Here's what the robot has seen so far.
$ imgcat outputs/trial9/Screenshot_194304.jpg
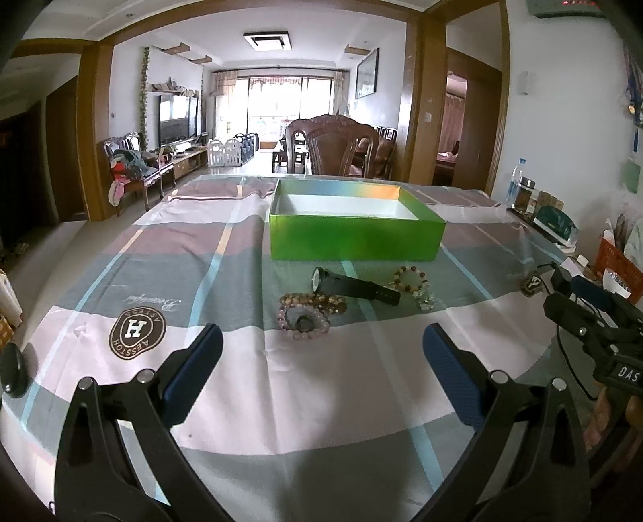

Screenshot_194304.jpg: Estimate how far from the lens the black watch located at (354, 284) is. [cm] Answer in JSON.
{"estimate_cm": 29.3}

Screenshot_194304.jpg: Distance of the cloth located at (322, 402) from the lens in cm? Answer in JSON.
{"estimate_cm": 18.2}

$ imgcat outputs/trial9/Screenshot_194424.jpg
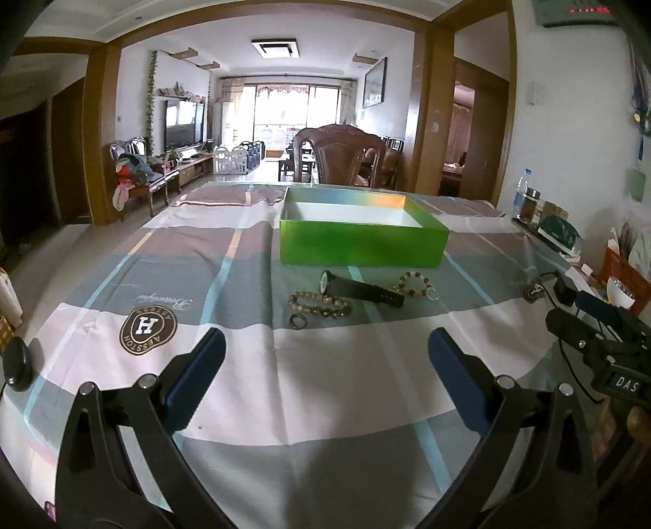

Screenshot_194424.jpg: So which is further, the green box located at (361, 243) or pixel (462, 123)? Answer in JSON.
{"estimate": "pixel (462, 123)"}

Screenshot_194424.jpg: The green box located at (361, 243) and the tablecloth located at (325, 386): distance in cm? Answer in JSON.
{"estimate_cm": 22.3}

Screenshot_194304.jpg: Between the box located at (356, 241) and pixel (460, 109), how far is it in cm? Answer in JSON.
{"estimate_cm": 587.7}

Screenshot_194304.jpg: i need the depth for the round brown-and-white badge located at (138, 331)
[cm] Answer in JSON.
{"estimate_cm": 21.2}

